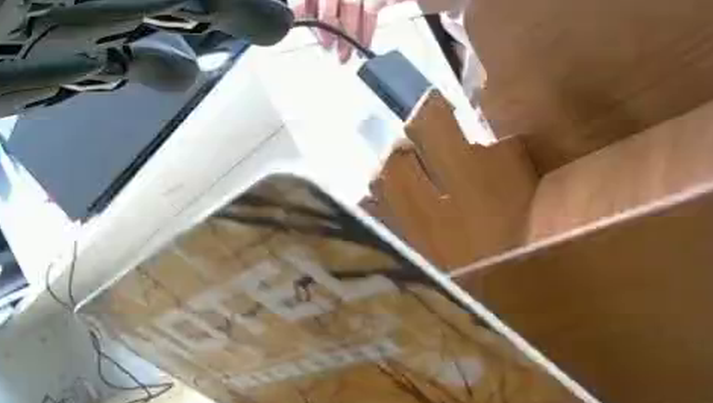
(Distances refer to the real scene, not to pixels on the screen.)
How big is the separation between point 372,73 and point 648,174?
0.317m

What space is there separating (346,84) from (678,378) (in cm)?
44.8

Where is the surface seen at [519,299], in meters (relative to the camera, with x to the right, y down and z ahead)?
(0.023, 0.014, 0.094)

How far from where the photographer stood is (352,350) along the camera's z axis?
0.226 feet

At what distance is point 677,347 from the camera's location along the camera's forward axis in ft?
0.284

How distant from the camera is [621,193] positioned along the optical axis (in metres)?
0.175

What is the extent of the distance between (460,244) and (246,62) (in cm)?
35.5

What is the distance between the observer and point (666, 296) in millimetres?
83

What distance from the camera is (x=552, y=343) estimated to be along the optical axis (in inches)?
3.73

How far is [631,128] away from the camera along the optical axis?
0.644 ft

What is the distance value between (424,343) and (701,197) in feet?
0.116

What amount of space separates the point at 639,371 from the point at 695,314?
1.3 centimetres

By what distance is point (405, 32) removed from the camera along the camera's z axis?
578 millimetres

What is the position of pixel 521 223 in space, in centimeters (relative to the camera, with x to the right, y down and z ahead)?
(4.7, 0.7, 19.5)

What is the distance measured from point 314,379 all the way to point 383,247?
29 millimetres

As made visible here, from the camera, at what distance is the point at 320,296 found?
63 mm

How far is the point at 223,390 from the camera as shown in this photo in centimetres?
8.9

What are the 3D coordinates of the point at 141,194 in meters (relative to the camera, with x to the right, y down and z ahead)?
(-0.220, -0.007, 0.652)
